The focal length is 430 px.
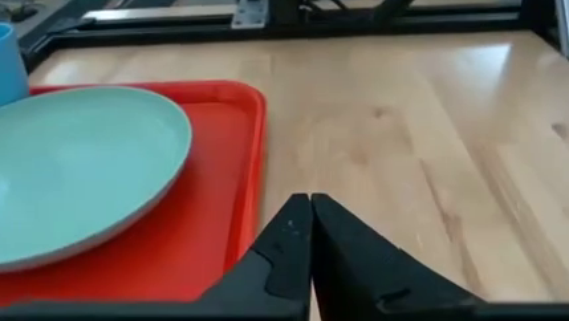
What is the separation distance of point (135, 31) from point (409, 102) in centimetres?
42.0

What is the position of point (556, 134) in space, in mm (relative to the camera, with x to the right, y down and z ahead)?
(258, -25, 414)

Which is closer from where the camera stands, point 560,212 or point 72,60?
point 560,212

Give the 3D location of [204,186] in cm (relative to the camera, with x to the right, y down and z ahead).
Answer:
(-7.0, 2.2, 37.5)

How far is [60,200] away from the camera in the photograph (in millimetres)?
364

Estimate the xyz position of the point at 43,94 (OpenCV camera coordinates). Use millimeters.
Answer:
(-259, -70, 446)

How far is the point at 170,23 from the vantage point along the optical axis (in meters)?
0.670

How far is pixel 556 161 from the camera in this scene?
384mm

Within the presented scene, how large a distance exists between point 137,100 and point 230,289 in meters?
0.418

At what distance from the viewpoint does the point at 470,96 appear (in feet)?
1.567

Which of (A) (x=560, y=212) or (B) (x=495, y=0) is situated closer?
(A) (x=560, y=212)

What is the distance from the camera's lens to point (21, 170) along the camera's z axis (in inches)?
15.68

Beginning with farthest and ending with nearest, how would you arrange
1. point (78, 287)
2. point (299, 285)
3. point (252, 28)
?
point (252, 28) → point (78, 287) → point (299, 285)

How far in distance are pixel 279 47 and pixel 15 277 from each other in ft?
1.433

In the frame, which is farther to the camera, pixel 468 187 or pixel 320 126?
pixel 320 126

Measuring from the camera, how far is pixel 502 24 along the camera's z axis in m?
0.611

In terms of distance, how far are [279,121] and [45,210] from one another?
235 millimetres

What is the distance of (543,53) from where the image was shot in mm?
553

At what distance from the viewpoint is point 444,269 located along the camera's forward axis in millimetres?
297

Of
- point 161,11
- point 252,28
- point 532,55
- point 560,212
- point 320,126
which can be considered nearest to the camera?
point 560,212

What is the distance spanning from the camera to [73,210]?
0.353 metres

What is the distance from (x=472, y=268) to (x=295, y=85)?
29.7 cm

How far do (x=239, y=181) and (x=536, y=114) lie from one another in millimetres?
310
